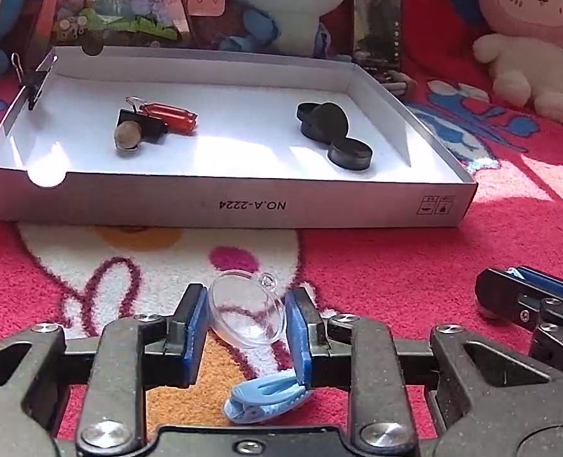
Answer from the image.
quick q: the spot at column 81, row 256 farther from cam than the spot at column 10, row 9? Write 1 for yes and 0 for no. 0
Report the depth value at the spot at column 499, row 281. Report lengths in millimeters. approx. 226 millimeters
Compute the depth of the spot at column 513, row 278 in camera coordinates. Report lengths in millimeters. approx. 219 millimeters
What is the depth value of the spot at column 537, row 58? Report lengths in millimeters. approx. 548 millimeters
Which is the closer of the two, the spot at column 474, row 292 or the spot at column 473, row 144? the spot at column 474, row 292
